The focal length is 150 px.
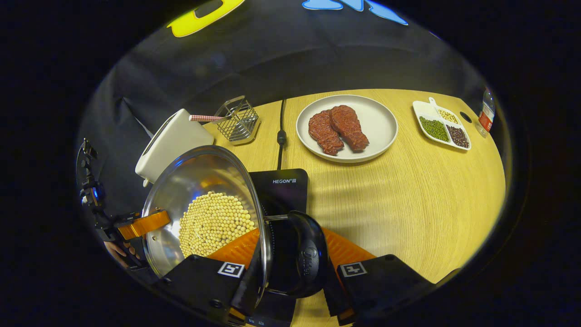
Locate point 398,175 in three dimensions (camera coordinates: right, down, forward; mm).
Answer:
(177, 16, 194)

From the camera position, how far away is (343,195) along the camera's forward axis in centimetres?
21.3

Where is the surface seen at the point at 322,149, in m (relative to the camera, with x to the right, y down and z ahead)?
(0.057, -0.036, 0.255)

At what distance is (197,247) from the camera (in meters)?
0.149

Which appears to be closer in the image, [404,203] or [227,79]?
[404,203]

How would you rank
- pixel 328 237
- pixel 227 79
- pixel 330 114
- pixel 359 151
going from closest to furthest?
pixel 328 237, pixel 359 151, pixel 330 114, pixel 227 79

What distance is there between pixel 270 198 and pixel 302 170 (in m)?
0.061

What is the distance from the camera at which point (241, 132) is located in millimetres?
328

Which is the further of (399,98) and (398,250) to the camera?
(399,98)

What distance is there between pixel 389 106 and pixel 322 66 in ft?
0.738

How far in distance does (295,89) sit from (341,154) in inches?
12.00

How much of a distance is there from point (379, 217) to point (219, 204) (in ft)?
0.788

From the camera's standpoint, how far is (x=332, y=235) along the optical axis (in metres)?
0.110

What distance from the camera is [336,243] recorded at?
0.096 metres

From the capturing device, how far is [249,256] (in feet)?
0.267

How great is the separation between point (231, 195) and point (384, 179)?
0.241 meters

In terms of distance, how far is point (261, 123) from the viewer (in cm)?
38.6

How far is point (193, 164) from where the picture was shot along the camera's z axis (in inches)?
7.50

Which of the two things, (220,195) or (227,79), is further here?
(227,79)

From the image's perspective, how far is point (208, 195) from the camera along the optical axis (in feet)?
0.685

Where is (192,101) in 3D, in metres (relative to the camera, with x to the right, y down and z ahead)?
(-0.382, -0.290, 0.409)

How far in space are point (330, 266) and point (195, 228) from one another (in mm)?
209

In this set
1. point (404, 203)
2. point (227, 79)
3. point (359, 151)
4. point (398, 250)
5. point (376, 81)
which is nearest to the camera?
point (398, 250)
